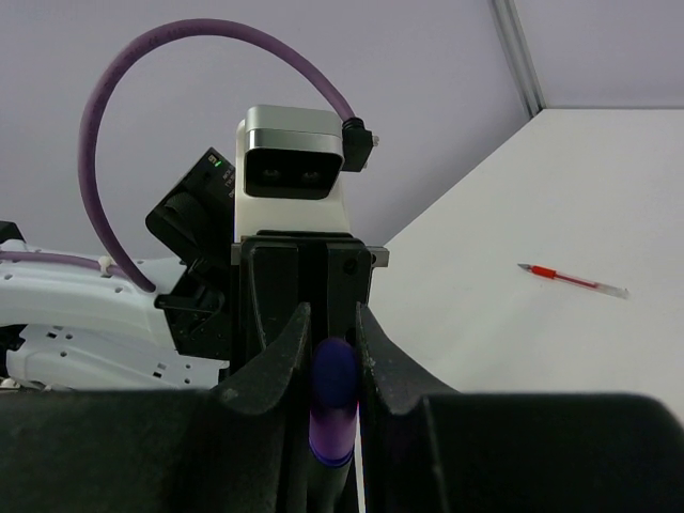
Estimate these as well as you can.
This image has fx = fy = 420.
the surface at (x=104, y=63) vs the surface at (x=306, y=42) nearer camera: surface at (x=104, y=63)
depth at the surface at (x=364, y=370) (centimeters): 9.3
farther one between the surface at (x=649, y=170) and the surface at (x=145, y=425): surface at (x=649, y=170)
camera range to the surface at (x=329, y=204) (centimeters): 20.9
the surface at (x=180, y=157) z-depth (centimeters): 64.1
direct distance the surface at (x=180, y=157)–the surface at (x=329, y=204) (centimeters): 51.1
